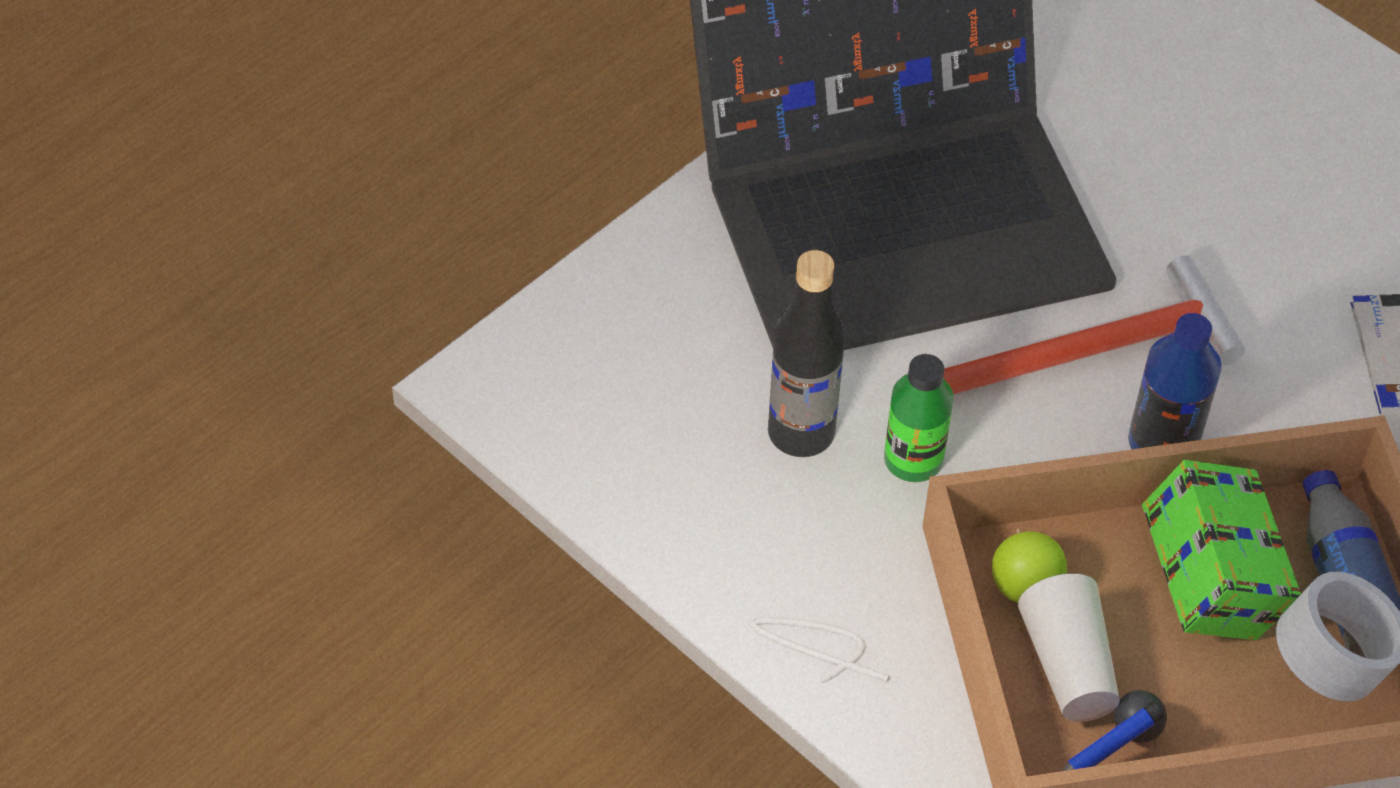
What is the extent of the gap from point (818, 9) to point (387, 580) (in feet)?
3.23

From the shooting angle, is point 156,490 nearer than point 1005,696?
No

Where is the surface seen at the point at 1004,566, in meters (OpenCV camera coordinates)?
(0.253, 0.143, 2.255)

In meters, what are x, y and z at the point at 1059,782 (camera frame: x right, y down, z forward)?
(0.280, 0.302, 2.110)

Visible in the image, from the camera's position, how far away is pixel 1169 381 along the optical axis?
228.9 centimetres

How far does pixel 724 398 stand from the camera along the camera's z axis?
2416 millimetres

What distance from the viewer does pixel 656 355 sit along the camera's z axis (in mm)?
2443

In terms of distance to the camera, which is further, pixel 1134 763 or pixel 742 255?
pixel 742 255

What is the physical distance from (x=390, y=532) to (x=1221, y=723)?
1251mm

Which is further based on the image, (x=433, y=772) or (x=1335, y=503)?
(x=433, y=772)

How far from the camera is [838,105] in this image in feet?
8.37

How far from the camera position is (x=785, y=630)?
227.5 centimetres

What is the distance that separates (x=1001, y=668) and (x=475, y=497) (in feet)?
3.61

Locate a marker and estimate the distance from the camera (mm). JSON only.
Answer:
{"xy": [1117, 738], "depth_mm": 2166}

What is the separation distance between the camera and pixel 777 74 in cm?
251.8

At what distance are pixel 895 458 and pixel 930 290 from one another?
20.2cm

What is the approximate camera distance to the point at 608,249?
2.52m

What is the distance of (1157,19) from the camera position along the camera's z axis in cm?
270.5
